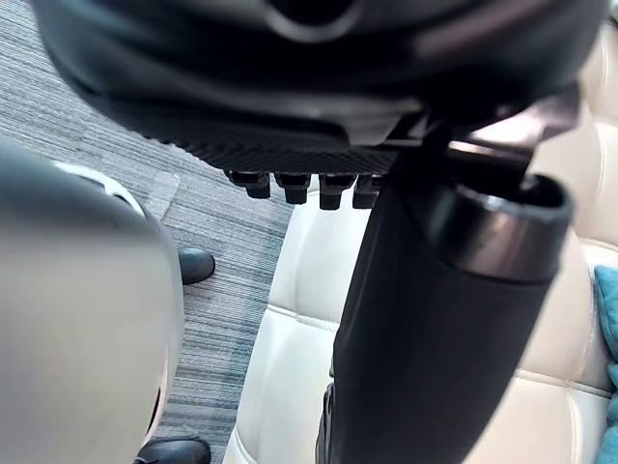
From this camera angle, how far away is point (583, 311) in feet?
1.218

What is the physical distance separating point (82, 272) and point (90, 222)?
0.109 ft

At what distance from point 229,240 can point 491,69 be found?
23.42 inches

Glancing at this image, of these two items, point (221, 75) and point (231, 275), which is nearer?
point (221, 75)

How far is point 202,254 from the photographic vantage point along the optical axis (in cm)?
55.2

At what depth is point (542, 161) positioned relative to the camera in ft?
1.186

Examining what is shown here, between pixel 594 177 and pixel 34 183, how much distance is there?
610mm

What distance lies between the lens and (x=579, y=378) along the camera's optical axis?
1.179 ft

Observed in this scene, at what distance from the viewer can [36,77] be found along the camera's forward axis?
0.494m

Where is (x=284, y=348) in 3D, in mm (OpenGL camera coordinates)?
(-47, -129, -362)

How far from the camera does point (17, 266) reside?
12.4cm

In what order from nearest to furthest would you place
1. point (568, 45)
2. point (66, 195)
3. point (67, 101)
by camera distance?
1. point (568, 45)
2. point (66, 195)
3. point (67, 101)

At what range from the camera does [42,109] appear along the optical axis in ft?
1.623

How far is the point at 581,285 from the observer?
1.226 ft

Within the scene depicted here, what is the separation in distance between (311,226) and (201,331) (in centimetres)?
33.2

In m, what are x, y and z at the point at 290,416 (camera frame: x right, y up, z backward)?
(-0.032, -0.176, -0.297)

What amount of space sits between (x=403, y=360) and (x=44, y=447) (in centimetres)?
18.2

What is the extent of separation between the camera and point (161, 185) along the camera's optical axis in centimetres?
55.4

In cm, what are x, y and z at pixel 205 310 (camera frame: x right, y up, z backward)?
(-22.9, -12.7, -56.6)

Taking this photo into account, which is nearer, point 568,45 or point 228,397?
point 568,45

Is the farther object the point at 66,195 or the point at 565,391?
the point at 565,391

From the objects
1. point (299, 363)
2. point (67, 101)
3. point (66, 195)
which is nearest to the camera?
point (66, 195)

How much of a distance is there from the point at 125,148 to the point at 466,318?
65.5 centimetres
